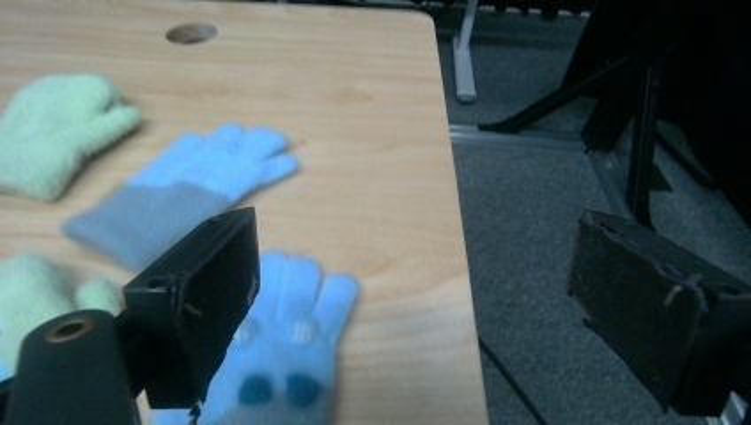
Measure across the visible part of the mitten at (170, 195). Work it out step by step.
True size ≈ 12.8 cm
Endpoints: (90, 247), (272, 131)
Apparent size = √((272 − 90)² + (247 − 131)²) = 216 px
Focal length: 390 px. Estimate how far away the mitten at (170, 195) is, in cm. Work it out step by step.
Distance = focal length × true size / apparent size = 390 × 12.8 / 216 = 23.1 cm
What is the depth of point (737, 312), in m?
0.06
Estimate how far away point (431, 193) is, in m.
0.25
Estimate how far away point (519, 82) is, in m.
1.54
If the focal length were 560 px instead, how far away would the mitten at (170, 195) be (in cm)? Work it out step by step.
Distance = focal length × true size / apparent size = 560 × 12.8 / 216 = 33.2 cm
